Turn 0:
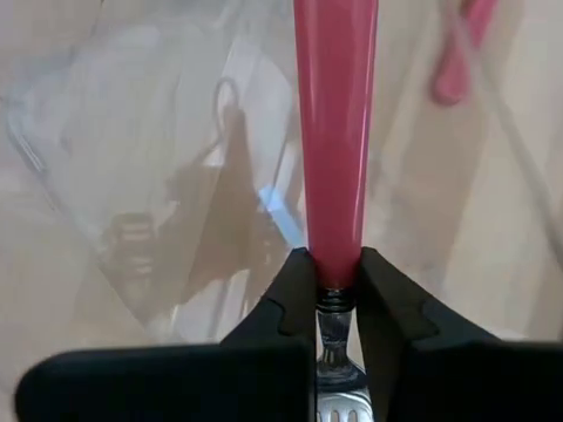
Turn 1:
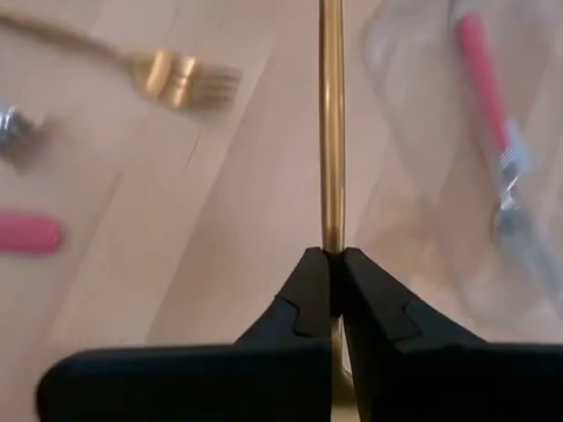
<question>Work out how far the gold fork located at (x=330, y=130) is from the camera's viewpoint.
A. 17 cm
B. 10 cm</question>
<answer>B.</answer>
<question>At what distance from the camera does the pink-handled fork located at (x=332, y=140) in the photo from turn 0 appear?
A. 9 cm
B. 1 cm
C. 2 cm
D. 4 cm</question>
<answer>A.</answer>
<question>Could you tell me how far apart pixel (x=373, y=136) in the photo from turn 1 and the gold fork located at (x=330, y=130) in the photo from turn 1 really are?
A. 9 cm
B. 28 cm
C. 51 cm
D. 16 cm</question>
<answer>D.</answer>
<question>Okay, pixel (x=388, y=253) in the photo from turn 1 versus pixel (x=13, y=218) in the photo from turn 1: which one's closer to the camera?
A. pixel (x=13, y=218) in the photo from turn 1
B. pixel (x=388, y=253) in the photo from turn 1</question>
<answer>A.</answer>
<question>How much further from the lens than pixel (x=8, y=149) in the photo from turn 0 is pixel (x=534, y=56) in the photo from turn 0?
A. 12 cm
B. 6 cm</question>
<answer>B.</answer>
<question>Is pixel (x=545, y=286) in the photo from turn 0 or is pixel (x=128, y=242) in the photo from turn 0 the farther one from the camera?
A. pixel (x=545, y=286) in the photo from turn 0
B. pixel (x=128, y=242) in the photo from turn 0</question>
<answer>A.</answer>
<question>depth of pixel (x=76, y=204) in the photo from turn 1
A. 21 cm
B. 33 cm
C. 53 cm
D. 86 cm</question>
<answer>A.</answer>
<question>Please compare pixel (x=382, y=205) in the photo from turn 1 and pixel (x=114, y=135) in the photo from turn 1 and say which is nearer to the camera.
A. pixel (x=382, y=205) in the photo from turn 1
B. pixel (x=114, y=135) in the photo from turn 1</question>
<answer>B.</answer>
